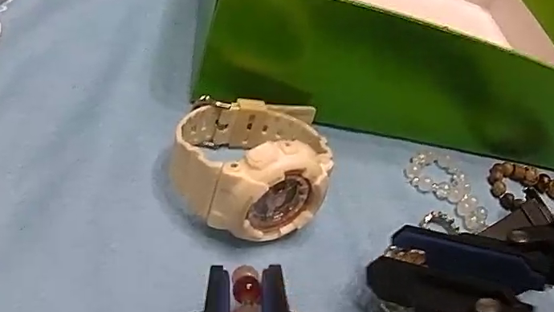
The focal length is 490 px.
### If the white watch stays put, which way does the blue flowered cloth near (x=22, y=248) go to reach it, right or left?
Right.

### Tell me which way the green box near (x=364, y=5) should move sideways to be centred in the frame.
Left.

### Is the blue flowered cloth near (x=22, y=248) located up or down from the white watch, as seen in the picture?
Down.

